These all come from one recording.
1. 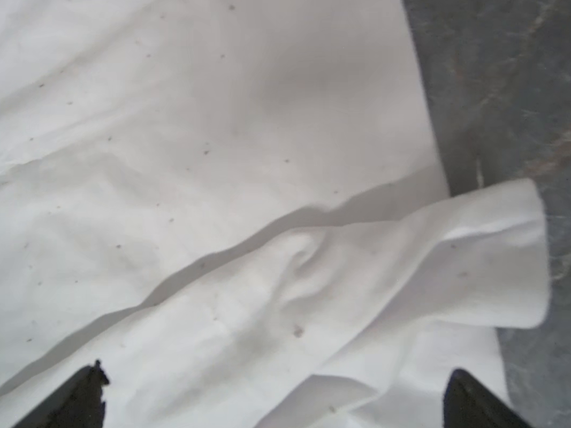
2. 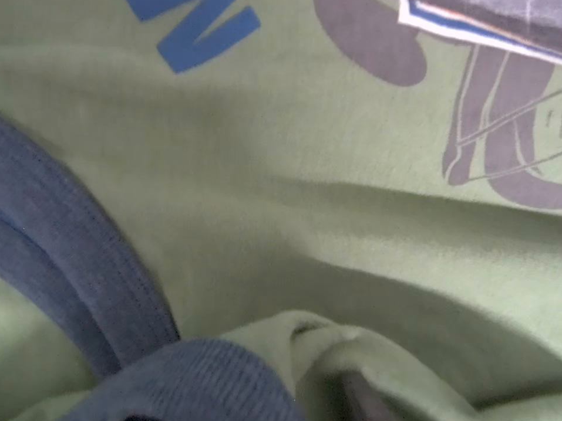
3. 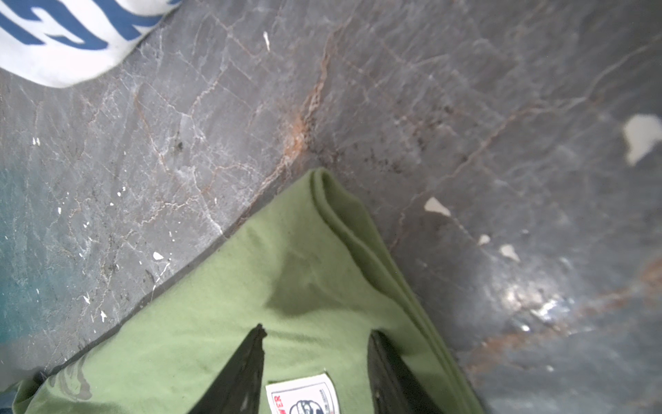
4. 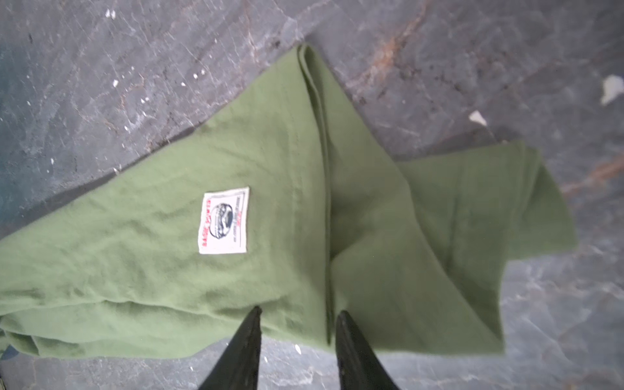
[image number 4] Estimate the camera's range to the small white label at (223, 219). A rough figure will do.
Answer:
approx. 15 centimeters
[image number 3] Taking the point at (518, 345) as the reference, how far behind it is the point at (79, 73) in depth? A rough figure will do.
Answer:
approx. 4 centimeters
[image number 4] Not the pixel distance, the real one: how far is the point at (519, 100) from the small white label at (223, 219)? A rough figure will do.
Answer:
approx. 17 centimeters
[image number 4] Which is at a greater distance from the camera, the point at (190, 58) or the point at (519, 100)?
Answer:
the point at (190, 58)
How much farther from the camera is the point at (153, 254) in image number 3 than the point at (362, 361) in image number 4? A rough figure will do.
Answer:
9 centimeters
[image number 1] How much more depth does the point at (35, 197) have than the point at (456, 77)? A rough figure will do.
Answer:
approx. 5 centimeters
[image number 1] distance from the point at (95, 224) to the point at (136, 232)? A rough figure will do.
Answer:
approx. 3 centimeters
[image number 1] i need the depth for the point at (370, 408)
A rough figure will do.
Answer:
approx. 19 centimeters
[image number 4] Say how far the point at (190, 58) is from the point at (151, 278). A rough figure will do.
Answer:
approx. 16 centimeters
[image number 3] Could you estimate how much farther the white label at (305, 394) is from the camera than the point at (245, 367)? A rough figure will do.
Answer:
approx. 4 centimeters
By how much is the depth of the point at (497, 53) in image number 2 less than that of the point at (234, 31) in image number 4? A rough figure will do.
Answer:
3 centimeters
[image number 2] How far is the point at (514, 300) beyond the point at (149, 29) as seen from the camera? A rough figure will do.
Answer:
approx. 2 centimeters
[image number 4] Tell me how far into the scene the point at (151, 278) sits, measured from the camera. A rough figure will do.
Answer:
approx. 17 centimeters
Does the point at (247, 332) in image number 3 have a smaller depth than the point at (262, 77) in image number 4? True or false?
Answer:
true
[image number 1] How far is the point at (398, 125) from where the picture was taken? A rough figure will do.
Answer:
approx. 17 centimeters
